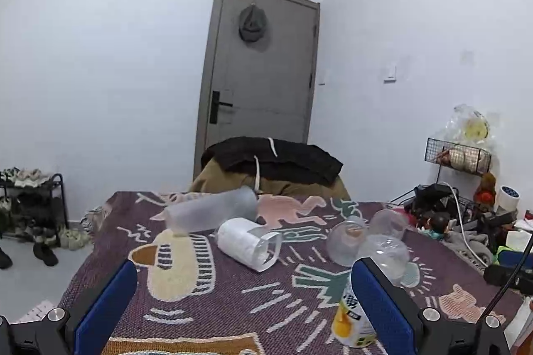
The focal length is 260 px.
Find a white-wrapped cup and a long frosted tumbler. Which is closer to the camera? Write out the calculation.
White-wrapped cup: pixel (249, 245), depth ~ 38.6 cm
Long frosted tumbler: pixel (211, 214), depth ~ 51.2 cm
Comparison: 38.6 < 51.2
Answer: white-wrapped cup
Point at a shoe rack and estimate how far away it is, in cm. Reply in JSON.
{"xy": [26, 205], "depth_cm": 134.0}
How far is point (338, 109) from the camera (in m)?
1.62
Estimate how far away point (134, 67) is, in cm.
152.6
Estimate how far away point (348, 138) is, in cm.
153.3
